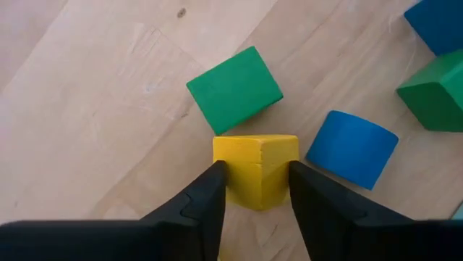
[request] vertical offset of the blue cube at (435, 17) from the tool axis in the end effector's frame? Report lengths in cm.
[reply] Up 6.9 cm.
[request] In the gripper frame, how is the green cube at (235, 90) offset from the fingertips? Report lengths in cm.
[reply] Left 0.9 cm, up 3.7 cm, forward 1.0 cm.
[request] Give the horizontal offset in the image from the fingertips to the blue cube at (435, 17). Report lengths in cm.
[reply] Right 8.5 cm.
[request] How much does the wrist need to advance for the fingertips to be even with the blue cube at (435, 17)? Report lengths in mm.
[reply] 25 mm.
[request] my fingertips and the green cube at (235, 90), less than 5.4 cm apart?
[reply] Yes.
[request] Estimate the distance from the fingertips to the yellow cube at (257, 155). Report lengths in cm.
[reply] 2.0 cm.
